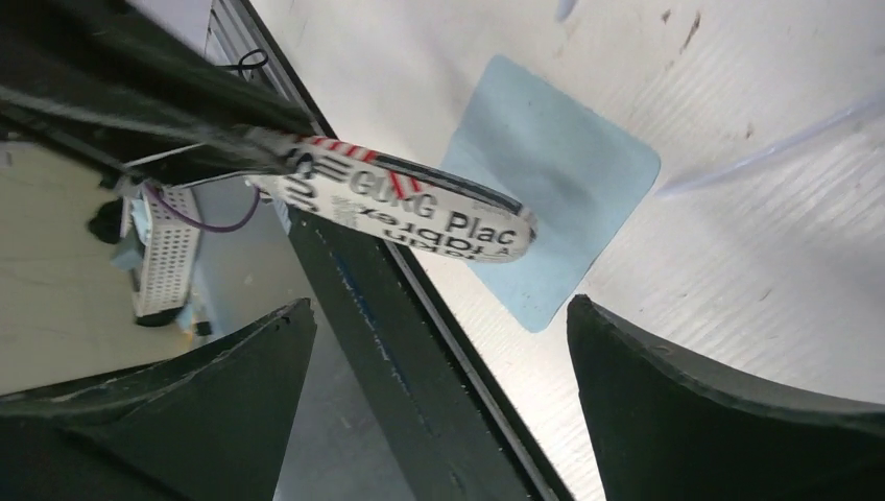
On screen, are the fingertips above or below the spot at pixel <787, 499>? above
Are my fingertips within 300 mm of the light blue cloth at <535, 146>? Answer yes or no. yes
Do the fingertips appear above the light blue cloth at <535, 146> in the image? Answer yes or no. no
